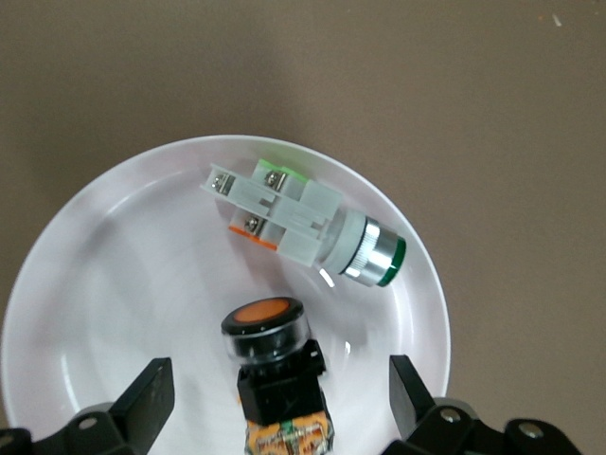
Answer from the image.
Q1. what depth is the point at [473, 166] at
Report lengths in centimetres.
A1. 17.7 centimetres

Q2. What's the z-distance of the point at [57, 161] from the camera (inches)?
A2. 6.3 inches

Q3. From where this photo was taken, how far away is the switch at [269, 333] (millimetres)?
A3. 139 millimetres

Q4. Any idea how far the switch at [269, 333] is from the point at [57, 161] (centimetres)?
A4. 12.0 centimetres

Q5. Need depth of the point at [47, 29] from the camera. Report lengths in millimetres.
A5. 158 millimetres

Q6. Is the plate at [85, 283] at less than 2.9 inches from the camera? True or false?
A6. false

